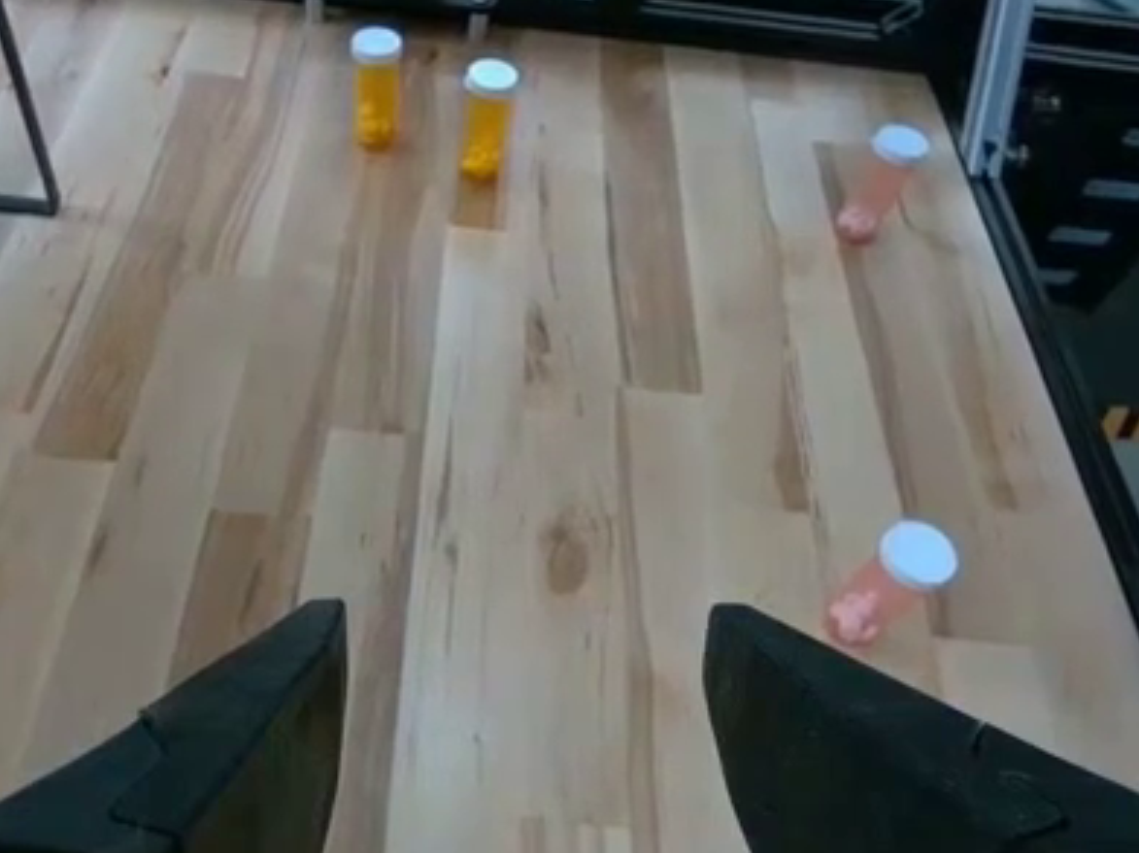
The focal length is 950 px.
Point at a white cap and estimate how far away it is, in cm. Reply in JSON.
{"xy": [913, 545], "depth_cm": 35.1}
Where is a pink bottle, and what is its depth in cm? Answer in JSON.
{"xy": [901, 147], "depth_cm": 49.4}
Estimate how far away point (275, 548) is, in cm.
39.7
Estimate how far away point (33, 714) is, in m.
0.350
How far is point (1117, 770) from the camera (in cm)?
37.3
